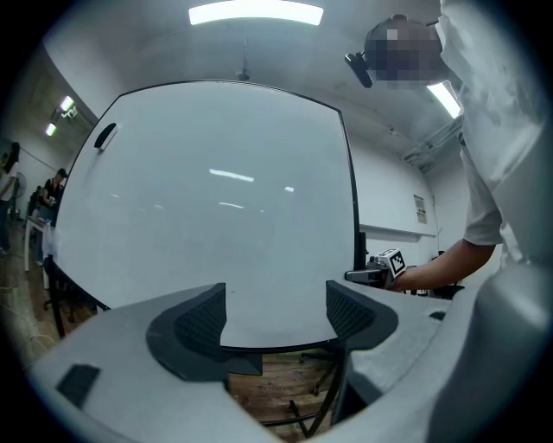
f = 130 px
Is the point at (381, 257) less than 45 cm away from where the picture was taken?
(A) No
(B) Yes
B
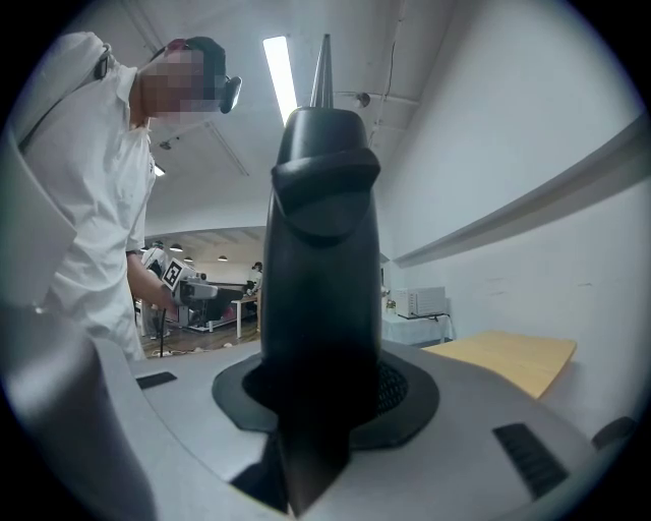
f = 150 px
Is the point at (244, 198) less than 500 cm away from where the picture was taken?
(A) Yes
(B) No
A
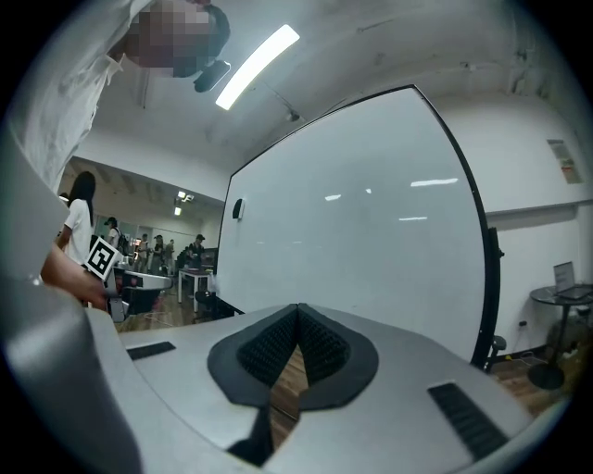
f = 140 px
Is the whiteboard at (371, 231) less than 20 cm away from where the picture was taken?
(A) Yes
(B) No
B
